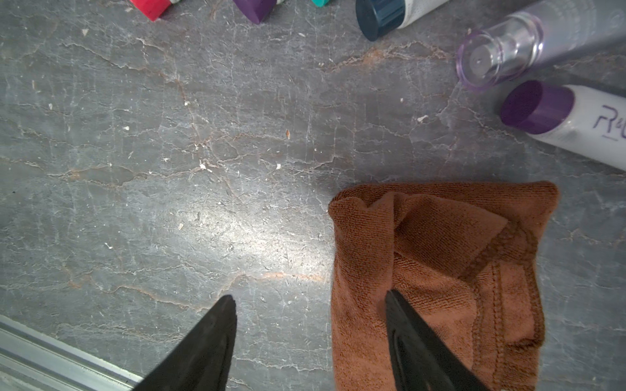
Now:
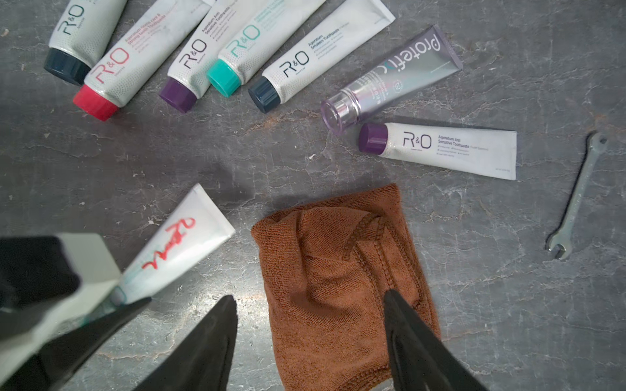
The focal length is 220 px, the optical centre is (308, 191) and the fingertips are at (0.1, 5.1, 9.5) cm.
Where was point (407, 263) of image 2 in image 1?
[532, 293]
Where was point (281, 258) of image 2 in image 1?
[374, 257]
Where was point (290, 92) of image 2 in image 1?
[420, 10]
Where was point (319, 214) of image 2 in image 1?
[429, 205]
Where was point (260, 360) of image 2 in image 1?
[307, 341]
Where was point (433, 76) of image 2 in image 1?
out of view
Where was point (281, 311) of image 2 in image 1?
[362, 323]
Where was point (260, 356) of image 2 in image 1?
[308, 338]
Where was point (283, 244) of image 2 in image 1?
[379, 239]
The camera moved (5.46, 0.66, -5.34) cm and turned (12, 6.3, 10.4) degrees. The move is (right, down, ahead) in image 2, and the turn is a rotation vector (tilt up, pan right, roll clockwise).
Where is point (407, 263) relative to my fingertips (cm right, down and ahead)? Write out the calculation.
Same point in image 1: (532, 293)
Lens distortion: small
With the camera's turn undone = (532, 293) rotated by (-12, -6.3, -10.4) degrees = (524, 298)
Disparity in x = 524 - 407 = 117 px
Pixels from centre = 524 - 308 = 216 px
Depth = (focal length · move right - pixels from centre · move ahead) / disparity = (220 · 5.46 - 216 · (-5.34)) / 117 = (1201.2 - (-1153.44)) / 117 = 2354.64 / 117 = 20.1 cm
Right of the camera ≈ 9.1 cm
Down from the camera ≈ 6.1 cm
Offset = (right, down, depth) - fingertips = (9.1, 6.1, 20.1) - (0.1, 5.1, 9.5) = (9.0, 1.0, 10.6) cm
Is that point where the fingertips would close? no
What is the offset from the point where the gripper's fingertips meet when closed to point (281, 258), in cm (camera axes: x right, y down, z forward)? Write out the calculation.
Same point in image 1: (374, 257)
Lens distortion: small
With the camera's turn undone = (374, 257) rotated by (-12, -6.3, -10.4) degrees = (368, 296)
Disparity in x = 368 - 281 = 87 px
Pixels from centre = 368 - 308 = 60 px
Depth = (focal length · move right - pixels from centre · move ahead) / disparity = (220 · 5.46 - 60 · (-5.34)) / 87 = (1201.2 - (-320.4)) / 87 = 1521.6 / 87 = 17.5 cm
Right of the camera ≈ -2.1 cm
Down from the camera ≈ 4.9 cm
Offset = (right, down, depth) - fingertips = (-2.1, 4.9, 17.5) - (0.1, 5.1, 9.5) = (-2.2, -0.2, 8.0) cm
Is that point where the fingertips would close? no
